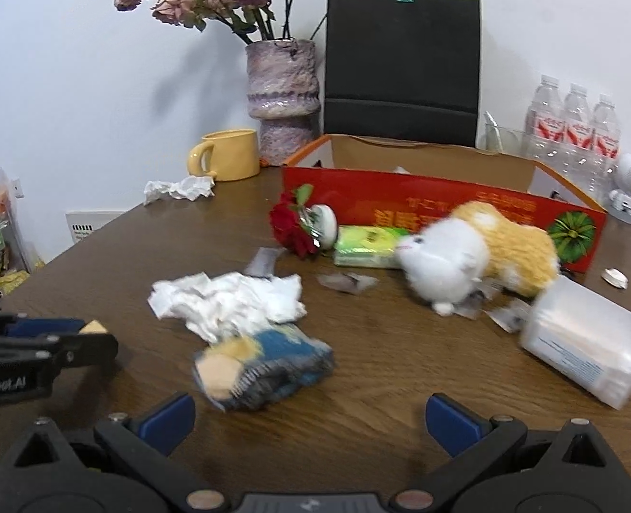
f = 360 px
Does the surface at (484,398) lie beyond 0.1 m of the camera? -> yes
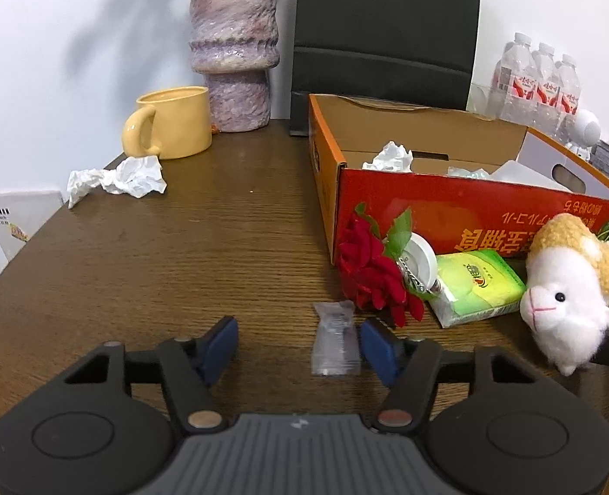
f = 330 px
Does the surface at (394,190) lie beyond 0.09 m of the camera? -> yes
